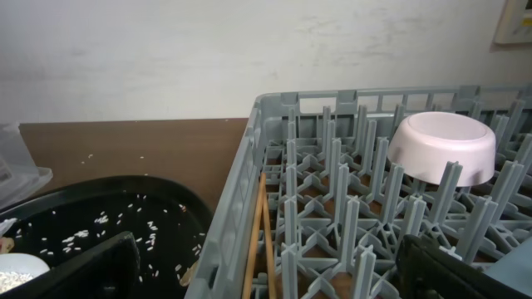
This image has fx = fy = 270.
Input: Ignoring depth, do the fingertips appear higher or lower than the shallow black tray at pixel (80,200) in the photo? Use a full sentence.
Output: The fingertips are lower in the photo.
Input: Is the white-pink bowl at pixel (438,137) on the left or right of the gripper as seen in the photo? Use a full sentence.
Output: The side of the gripper that the white-pink bowl at pixel (438,137) is on is the right.
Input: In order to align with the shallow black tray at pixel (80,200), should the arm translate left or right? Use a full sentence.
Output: To line up with the shallow black tray at pixel (80,200), the gripper must shift left.
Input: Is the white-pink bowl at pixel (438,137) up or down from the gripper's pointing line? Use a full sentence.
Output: To aim directly at the white-pink bowl at pixel (438,137), the end effector must shift, in its own frame, down.
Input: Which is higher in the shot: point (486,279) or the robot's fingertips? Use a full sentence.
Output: In the shot, the robot's fingertips appear higher than point (486,279).
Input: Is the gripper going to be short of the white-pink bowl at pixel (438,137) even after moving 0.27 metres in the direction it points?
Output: No
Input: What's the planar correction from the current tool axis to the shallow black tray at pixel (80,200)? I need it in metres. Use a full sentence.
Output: In gripper coordinates, pointing the fingers straight at the shallow black tray at pixel (80,200) calls for a shift of 0.278 metres left and 0.167 metres down.
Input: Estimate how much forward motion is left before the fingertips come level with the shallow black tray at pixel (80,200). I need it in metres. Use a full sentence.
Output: The approach depth from the fingertips to the shallow black tray at pixel (80,200) is about 0.260 metres.
